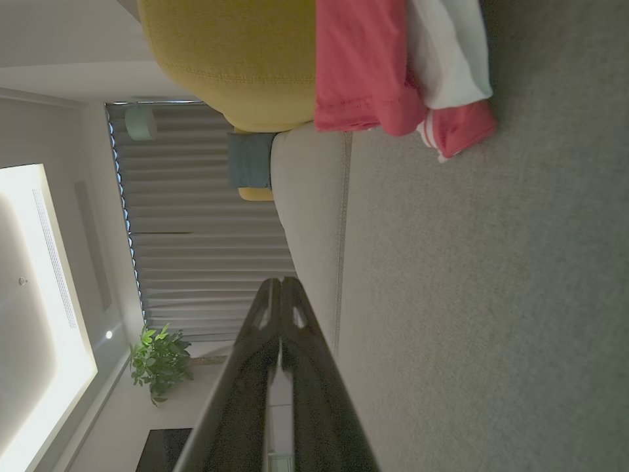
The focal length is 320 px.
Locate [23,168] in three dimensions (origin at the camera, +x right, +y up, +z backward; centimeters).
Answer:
(-222.1, 52.7, -224.3)

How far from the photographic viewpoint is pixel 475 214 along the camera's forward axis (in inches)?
6.92

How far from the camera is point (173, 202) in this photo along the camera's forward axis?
3646mm

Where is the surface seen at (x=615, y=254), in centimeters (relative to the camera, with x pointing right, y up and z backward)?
(10.0, -0.6, -11.5)

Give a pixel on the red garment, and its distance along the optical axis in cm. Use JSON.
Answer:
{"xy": [370, 65], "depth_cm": 18.9}

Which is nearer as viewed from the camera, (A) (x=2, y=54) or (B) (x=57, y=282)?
(A) (x=2, y=54)

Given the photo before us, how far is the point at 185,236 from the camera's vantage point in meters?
3.765

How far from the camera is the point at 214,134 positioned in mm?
3563

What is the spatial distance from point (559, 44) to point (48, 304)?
3152 mm

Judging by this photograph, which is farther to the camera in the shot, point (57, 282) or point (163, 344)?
point (163, 344)

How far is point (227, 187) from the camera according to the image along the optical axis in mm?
3722

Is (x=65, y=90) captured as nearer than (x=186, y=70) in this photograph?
No

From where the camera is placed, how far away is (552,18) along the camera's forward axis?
0.135 m

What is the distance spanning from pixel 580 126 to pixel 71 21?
218.4 centimetres

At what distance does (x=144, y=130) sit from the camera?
10.169ft

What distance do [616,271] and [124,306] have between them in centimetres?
439.1

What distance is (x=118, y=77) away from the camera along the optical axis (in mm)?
2001

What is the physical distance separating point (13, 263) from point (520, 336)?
2.997 meters
